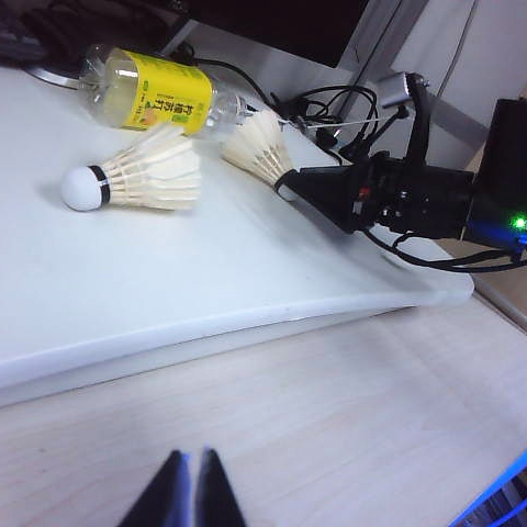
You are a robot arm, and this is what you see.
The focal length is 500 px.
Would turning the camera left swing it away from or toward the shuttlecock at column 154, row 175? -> Toward
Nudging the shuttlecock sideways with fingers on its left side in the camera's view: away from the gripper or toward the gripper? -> Toward the gripper
